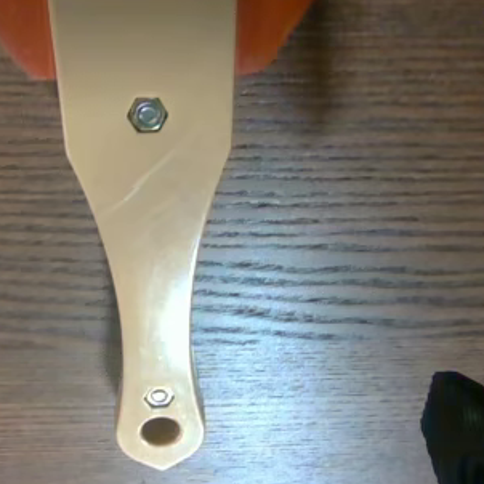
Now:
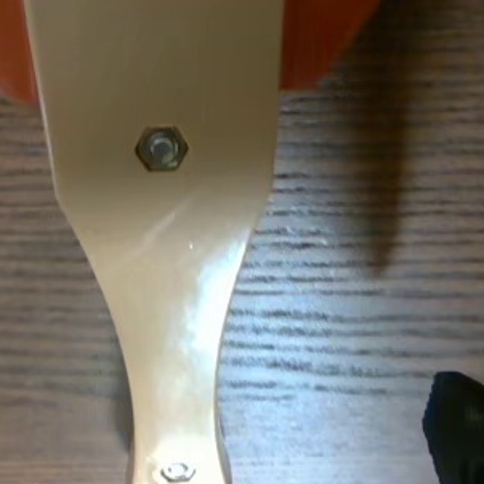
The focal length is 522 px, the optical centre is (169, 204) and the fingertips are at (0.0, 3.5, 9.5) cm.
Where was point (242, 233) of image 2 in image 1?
[210, 184]
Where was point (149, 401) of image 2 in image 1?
[136, 331]
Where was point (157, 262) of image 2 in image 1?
[143, 209]
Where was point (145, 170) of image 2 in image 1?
[134, 131]
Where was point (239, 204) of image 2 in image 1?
[208, 161]
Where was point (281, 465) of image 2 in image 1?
[247, 407]
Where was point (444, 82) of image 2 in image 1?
[364, 72]
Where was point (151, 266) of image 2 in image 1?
[138, 213]
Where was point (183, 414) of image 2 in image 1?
[164, 343]
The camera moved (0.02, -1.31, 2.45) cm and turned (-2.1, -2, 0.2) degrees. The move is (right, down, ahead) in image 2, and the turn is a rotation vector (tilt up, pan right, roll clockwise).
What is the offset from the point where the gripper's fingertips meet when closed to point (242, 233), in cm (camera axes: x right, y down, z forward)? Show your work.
In image 1: (210, 184)
Lens distortion: small
Corrected for the turn = (210, 184) rotated by (2.1, 2, -0.2) degrees = (228, 165)
Shift in y = 165 - 233 = -68 px
Pixels from centre = 165 - 204 = -39 px
Depth = (focal length * move down - pixels from centre * move ahead) / shift = (522 * (-1.31) - (-39) * 2.45) / (-68) = (-683.82 - (-95.55)) / (-68) = -588.27 / (-68) = 8.7 cm
Right of the camera = (x - centre x) * depth / focal length = (242 - 169) * 8.7 / 522 = 1.2 cm
Down from the camera = (y - centre y) * depth / focal length = (233 - 204) * 8.7 / 522 = 0.5 cm
From the fingertips = (right, down, depth) - fingertips = (1.2, 0.5, 8.7) - (0.0, 3.5, 9.5) = (1.2, -3.0, -0.8) cm
Between the fingers? no
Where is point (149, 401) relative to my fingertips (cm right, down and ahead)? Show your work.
In image 1: (136, 331)
Lens distortion: small
Corrected for the turn = (136, 331) rotated by (2.1, 2, -0.2) degrees = (155, 311)
Shift in y = 311 - 401 = -90 px
Pixels from centre = 311 - 204 = 107 px
Depth = (focal length * move down - pixels from centre * move ahead) / shift = (522 * (-1.31) - 107 * 2.45) / (-90) = (-683.82 - 262.15) / (-90) = -945.97 / (-90) = 10.5 cm
Right of the camera = (x - centre x) * depth / focal length = (149 - 169) * 10.5 / 522 = -0.4 cm
Down from the camera = (y - centre y) * depth / focal length = (401 - 204) * 10.5 / 522 = 4.0 cm
From the fingertips = (right, down, depth) - fingertips = (-0.4, 4.0, 10.5) - (0.0, 3.5, 9.5) = (-0.4, 0.5, 1.0) cm
Between the fingers? maybe
